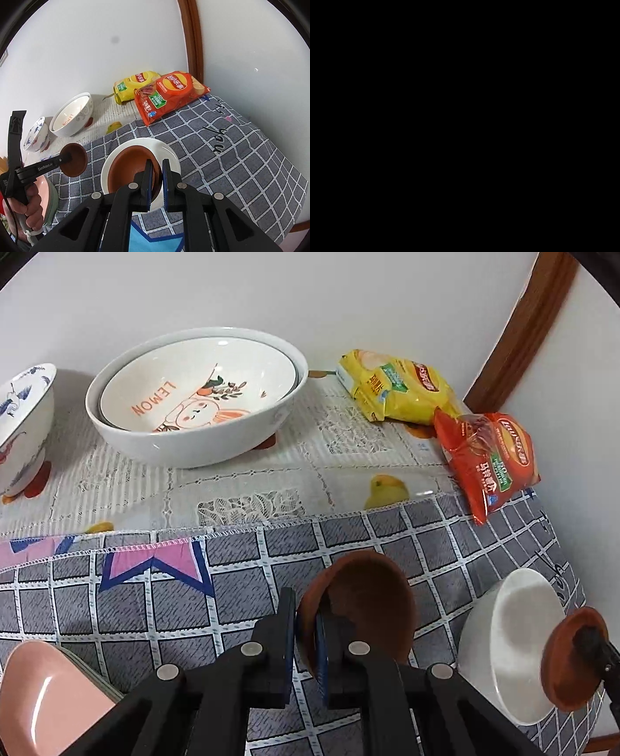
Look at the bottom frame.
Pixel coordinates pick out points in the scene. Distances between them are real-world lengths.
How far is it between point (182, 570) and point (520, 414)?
622 mm

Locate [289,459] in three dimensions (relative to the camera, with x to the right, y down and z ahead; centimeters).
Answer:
(-1.8, -4.1, 24.2)

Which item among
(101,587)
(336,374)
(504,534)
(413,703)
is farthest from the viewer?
(336,374)

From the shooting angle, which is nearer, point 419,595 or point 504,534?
point 419,595

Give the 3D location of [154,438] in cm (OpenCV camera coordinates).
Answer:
(-9.5, -4.2, 14.3)

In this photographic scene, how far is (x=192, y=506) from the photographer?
0.185 m

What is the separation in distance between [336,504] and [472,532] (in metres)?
0.146

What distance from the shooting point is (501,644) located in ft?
0.546

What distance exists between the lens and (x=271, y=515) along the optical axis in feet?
0.647

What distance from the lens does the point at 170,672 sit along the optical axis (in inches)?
2.31

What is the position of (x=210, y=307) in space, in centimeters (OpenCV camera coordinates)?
(-10.9, -22.9, 23.4)

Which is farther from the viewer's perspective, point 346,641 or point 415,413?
point 415,413

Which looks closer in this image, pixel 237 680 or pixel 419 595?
pixel 237 680

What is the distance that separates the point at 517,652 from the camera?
0.161 m

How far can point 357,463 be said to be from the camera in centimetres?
25.6

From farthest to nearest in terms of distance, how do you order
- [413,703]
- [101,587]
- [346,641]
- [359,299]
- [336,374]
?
[336,374] > [359,299] > [101,587] > [346,641] > [413,703]

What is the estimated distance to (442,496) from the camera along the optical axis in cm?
24.4

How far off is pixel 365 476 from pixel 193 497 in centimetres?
14.6

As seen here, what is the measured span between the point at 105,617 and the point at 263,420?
0.170 metres

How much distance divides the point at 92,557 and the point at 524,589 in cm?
33.3

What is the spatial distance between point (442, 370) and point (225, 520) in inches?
18.60

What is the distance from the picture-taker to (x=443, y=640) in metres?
0.172

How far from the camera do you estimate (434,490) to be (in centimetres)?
25.0
